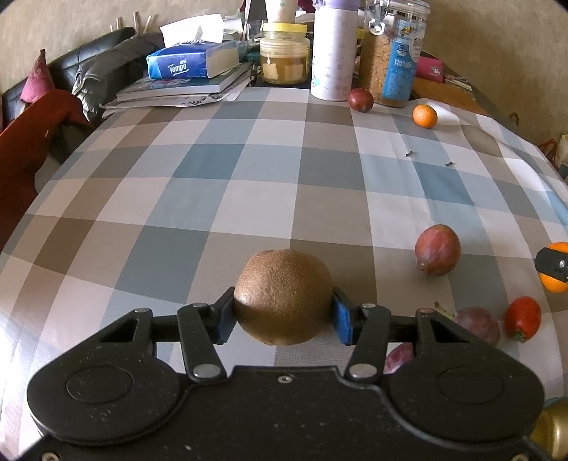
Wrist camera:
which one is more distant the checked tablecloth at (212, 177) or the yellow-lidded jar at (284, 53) yellow-lidded jar
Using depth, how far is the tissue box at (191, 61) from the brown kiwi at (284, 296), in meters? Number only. 0.446
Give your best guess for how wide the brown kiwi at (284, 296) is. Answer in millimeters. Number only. 49
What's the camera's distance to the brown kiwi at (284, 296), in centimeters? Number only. 11.9
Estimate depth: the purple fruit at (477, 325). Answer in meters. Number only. 0.122
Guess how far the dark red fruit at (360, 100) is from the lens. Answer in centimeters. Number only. 32.8
